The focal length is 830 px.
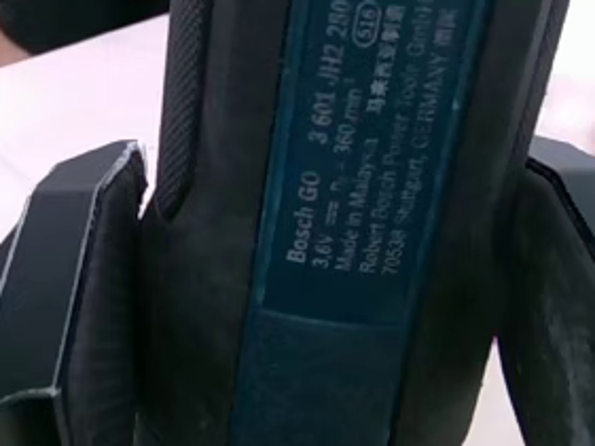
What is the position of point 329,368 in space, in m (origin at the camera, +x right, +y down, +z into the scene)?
(0.003, 0.013, 0.078)

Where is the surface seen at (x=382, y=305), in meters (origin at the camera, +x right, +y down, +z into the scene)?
(0.007, 0.007, 0.075)

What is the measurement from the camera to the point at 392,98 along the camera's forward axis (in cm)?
6.6

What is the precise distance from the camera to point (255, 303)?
75 millimetres

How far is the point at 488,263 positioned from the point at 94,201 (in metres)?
0.037

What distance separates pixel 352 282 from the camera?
0.241 feet

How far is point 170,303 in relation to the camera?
0.080m

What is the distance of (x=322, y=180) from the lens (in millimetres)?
69

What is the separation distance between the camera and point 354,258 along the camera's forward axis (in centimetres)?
7.2

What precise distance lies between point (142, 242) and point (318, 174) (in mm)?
23

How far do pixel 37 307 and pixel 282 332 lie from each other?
0.023m

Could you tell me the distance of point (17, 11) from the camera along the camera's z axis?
0.873 m

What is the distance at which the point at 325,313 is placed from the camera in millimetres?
75

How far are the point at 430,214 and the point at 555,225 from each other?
1.1cm

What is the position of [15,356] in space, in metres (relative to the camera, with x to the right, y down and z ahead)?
(-0.021, 0.010, 0.060)

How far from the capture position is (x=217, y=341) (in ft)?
0.255
